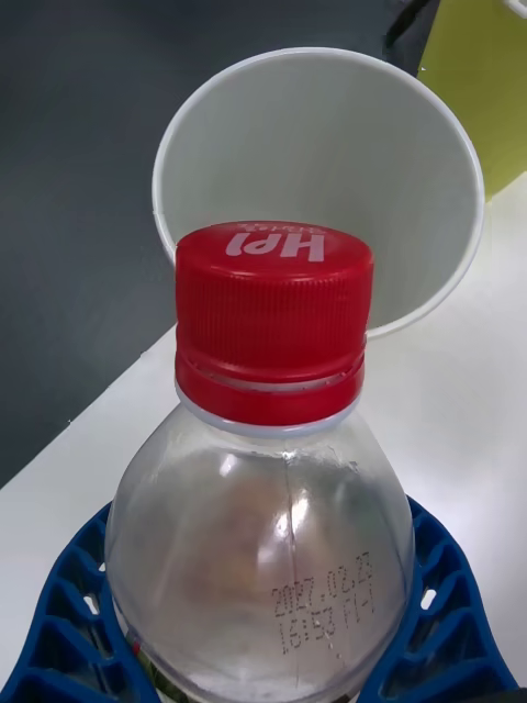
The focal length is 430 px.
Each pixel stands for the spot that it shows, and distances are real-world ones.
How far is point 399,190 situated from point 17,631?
53.4 centimetres

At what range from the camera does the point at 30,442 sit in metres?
0.507

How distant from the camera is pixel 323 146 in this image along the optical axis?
36.2 centimetres

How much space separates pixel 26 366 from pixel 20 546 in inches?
8.77

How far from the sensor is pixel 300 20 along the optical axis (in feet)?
2.161

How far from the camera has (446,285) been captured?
0.833 feet

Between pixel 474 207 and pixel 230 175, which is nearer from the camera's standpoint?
pixel 474 207

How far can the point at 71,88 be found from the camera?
2.212ft

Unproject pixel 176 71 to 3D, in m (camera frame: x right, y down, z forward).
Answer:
(-0.132, -0.435, 0.661)

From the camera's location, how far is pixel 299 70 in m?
0.300

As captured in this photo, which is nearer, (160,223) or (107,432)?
(160,223)

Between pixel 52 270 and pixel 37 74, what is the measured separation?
0.355 meters

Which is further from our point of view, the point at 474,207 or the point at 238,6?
the point at 238,6

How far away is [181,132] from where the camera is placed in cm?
28.3

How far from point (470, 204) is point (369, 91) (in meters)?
0.112

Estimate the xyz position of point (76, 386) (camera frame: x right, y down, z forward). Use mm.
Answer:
(-232, 40, 539)

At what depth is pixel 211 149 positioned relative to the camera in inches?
12.82
